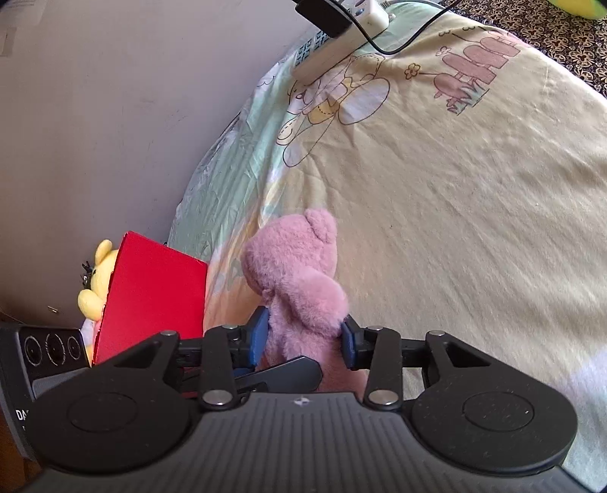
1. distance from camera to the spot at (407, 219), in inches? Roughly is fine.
6 inches.
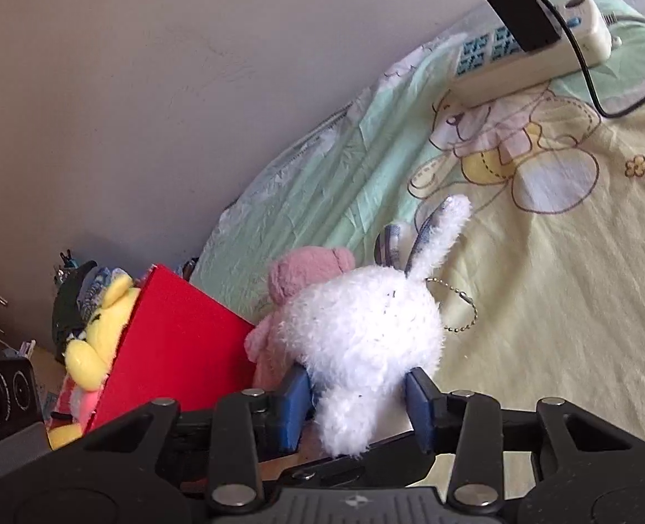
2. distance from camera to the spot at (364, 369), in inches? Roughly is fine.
5 inches.
